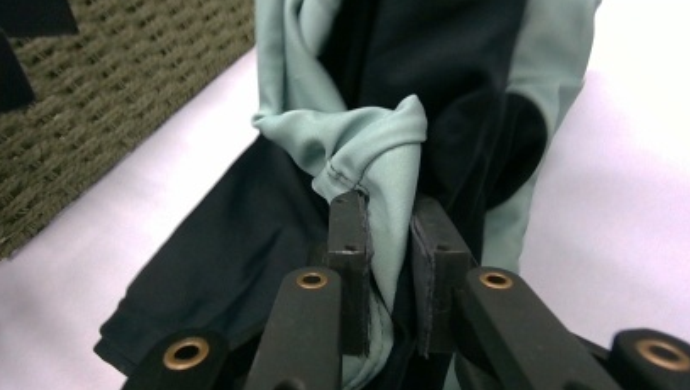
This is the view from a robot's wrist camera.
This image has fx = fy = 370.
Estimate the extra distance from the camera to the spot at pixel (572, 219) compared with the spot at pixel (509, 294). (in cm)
My estimate is 8.5 centimetres.
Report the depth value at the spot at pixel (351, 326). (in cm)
About 7.5 centimetres from the camera.
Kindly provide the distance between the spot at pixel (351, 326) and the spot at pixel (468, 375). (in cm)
I get 2.4 centimetres.
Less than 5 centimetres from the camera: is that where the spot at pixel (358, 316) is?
No
